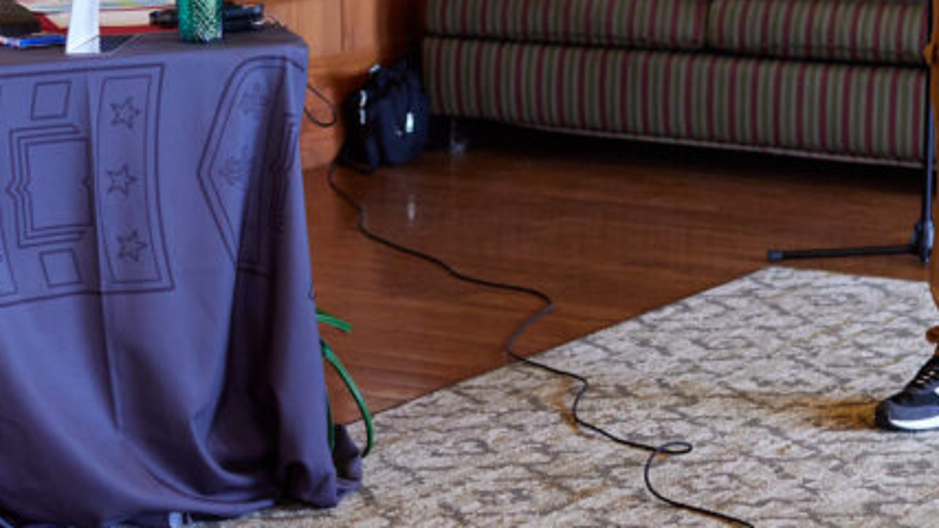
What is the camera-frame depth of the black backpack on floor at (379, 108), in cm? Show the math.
Edge pixels: (385, 64), (385, 168)
Physical size across the view ≈ 29.2 cm
Size in the image = 168 − 64 = 104 px
Focal length ≈ 2460 px
Depth = focal length × physical size / size in the image = 2460 × 29.2 / 104 = 690.7 cm
